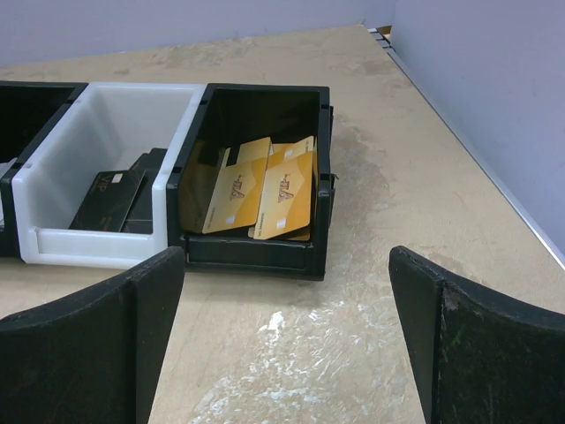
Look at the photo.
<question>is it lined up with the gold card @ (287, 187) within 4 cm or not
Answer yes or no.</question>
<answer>No.</answer>
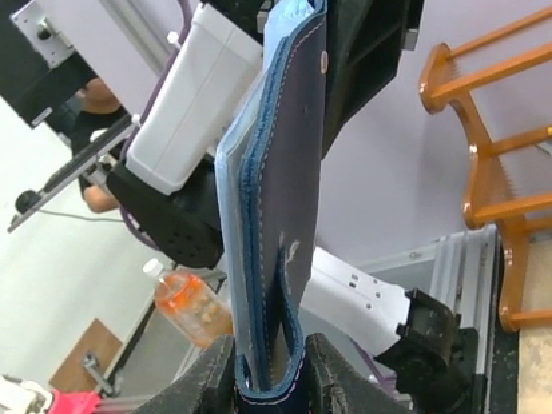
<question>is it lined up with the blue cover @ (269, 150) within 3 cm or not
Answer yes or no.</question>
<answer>No.</answer>
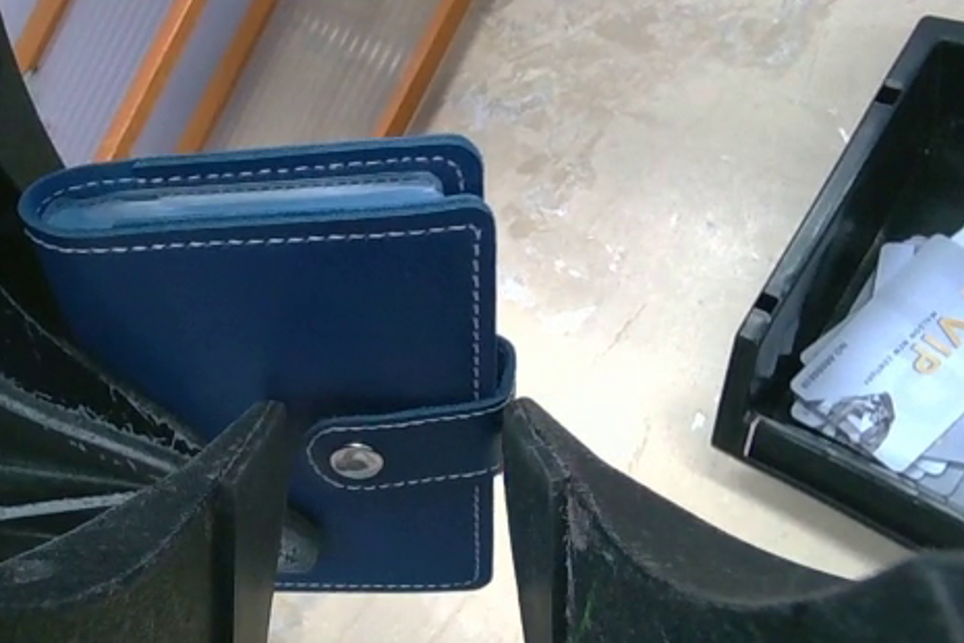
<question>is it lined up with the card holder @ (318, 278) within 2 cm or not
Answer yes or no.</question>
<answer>No.</answer>
